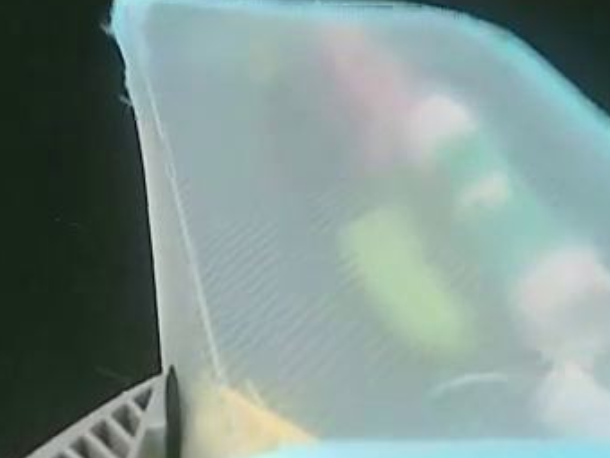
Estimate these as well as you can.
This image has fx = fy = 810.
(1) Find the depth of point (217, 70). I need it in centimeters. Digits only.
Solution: 24.0
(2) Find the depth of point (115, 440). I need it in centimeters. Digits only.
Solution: 11.5
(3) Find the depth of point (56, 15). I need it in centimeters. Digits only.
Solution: 28.0
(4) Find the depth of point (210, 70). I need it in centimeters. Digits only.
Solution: 24.0
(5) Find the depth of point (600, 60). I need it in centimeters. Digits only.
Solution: 30.1
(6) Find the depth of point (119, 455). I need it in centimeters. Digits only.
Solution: 11.5
